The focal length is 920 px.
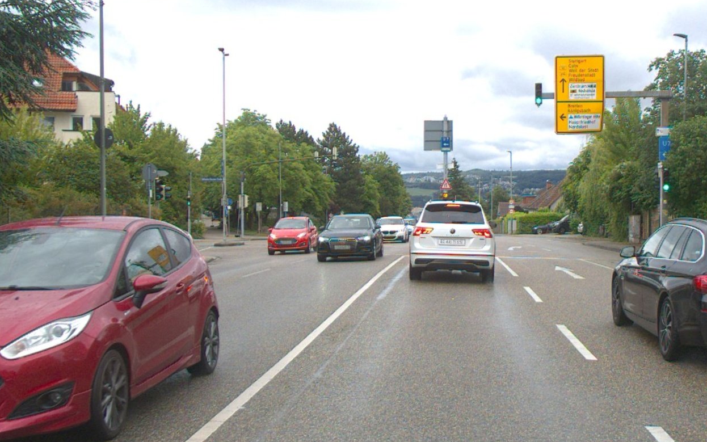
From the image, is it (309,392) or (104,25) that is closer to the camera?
(309,392)

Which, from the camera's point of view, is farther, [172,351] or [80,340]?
[172,351]

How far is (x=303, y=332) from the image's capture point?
1150 centimetres

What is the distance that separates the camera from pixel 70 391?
20.6 feet

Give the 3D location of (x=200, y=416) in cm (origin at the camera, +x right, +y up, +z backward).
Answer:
(-115, -140, -703)

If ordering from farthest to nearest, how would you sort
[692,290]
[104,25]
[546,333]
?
[104,25]
[546,333]
[692,290]

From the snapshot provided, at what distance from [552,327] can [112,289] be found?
268 inches

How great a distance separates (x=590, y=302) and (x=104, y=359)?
10.6 m

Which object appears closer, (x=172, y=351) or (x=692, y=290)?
(x=172, y=351)

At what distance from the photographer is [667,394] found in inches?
300

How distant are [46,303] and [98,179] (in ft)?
89.2

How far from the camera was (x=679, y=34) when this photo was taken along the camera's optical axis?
3795 centimetres

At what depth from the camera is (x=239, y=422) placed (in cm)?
668

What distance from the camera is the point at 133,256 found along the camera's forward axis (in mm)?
8270

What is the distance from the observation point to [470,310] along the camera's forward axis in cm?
1402

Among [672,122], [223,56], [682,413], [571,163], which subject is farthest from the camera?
[571,163]

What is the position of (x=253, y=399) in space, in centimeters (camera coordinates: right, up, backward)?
(-81, -139, -759)

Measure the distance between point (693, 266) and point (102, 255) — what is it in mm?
5740

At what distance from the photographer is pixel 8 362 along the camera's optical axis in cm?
634

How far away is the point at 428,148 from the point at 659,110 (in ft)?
86.0

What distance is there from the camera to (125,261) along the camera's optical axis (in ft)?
30.8

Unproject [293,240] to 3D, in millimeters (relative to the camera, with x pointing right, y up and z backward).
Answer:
(-2408, -745, -37313)

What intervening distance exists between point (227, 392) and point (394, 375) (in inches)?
59.7
